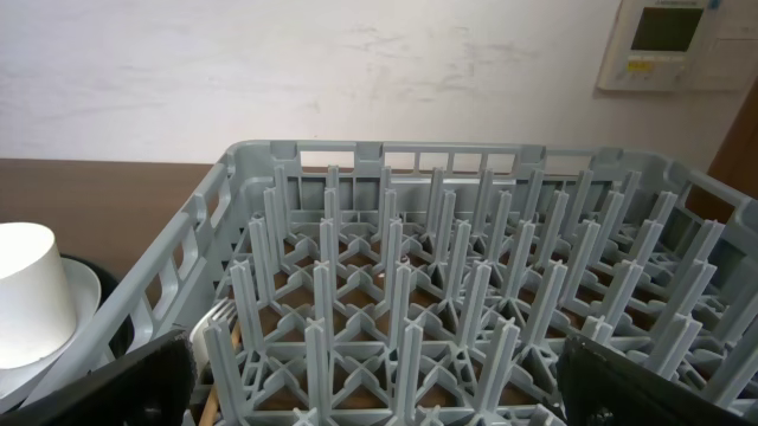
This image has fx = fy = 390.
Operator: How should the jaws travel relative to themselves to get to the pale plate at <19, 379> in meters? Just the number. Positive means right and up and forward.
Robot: -0.237, -0.136, 0.111
